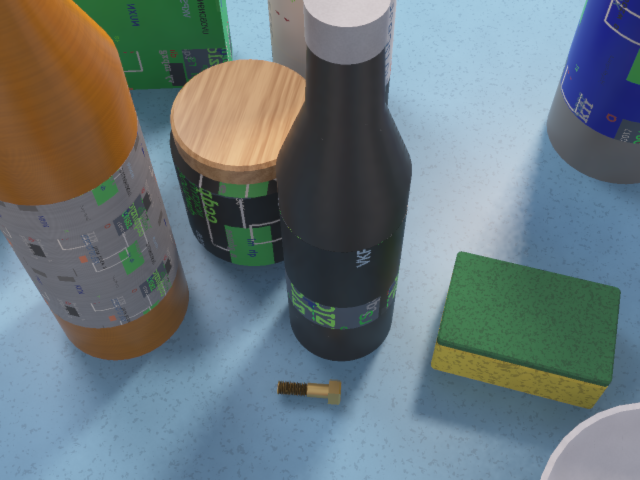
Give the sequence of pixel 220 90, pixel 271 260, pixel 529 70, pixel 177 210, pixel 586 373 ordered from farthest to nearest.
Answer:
pixel 529 70, pixel 177 210, pixel 271 260, pixel 220 90, pixel 586 373

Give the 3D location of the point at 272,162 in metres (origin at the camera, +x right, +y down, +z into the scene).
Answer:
(-0.024, -0.040, 0.410)

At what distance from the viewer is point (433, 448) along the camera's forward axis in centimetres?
42.3

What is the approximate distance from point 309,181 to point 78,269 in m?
0.121

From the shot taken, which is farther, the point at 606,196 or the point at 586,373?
the point at 606,196

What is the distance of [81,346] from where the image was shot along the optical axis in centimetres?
44.8

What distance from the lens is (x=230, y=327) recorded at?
18.25 inches

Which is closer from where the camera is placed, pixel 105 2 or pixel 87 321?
pixel 87 321

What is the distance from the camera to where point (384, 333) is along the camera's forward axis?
44.9cm

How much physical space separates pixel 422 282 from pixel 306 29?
0.232 m

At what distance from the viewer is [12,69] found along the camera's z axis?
282mm

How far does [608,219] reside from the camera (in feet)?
1.645

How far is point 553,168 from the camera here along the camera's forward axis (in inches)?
20.63

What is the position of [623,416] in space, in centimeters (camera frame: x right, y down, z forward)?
(14.9, 8.7, 39.4)

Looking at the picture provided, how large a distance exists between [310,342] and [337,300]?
0.196ft

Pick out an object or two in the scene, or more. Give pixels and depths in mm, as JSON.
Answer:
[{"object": "jar", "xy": [235, 155], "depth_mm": 411}, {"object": "bottle", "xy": [343, 185], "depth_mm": 324}]

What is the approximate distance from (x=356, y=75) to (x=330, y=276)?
0.116m

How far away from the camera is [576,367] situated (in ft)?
1.335
